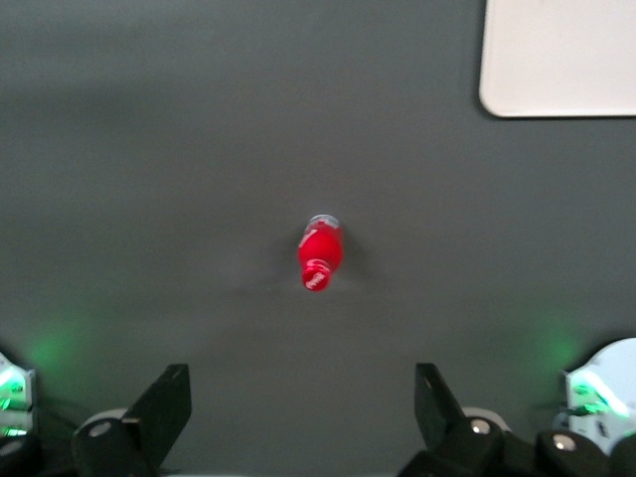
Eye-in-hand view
Question: Along the viewing direction, how far away is the coke bottle at x=320, y=253 in metres? Digits only.
Answer: 0.422

Question: Please report the distance between the lens and the tray at x=561, y=60. Report lengths in metres. Digits only.
Answer: 0.470

Question: Find the distance between the point at x=237, y=163 and the coke bottle at x=320, y=253. Report lengths in metres. Digits only.
Answer: 0.186

Question: how far is it the point at x=37, y=87 to the point at x=93, y=439
Report lengths in metres. Digits only.
Answer: 0.560

Question: Along the camera's depth axis, how much farther is the point at x=237, y=163 than the point at x=93, y=439 in metres? Digits only.
Answer: 0.420

Question: Where along the depth axis is the point at x=235, y=394, counting from the camera in metres? Digits only.
Answer: 0.608

Question: Would you say the point at x=306, y=394 or the point at x=536, y=64 is farther from the camera?
Answer: point at x=306, y=394

Question: Along the viewing direction, how far away is the point at x=401, y=275 in metres? Digits only.
Answer: 0.552

